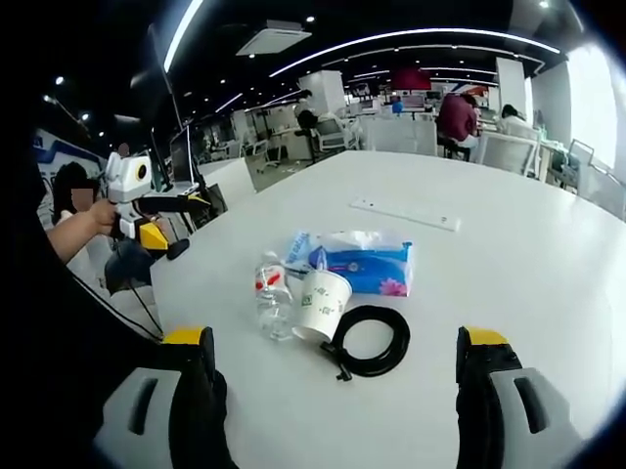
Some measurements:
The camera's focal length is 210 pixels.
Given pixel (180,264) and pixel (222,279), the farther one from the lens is pixel (180,264).
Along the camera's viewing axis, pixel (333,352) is 248 millimetres out.
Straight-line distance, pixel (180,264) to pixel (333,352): 528 millimetres.
